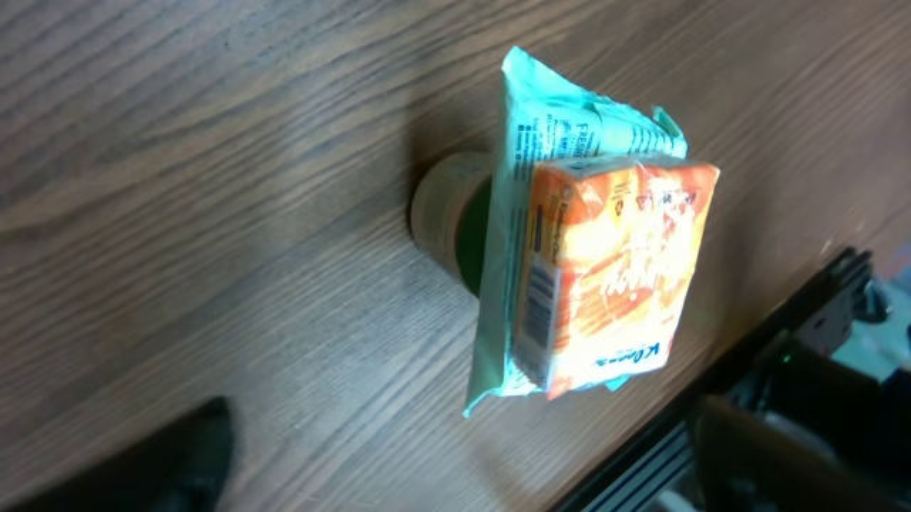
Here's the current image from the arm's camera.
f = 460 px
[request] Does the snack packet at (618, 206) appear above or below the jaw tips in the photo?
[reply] above
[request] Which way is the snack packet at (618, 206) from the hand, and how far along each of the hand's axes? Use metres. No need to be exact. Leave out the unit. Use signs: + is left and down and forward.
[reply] [-0.05, -0.03, 0.05]
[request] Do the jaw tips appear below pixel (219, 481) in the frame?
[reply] no
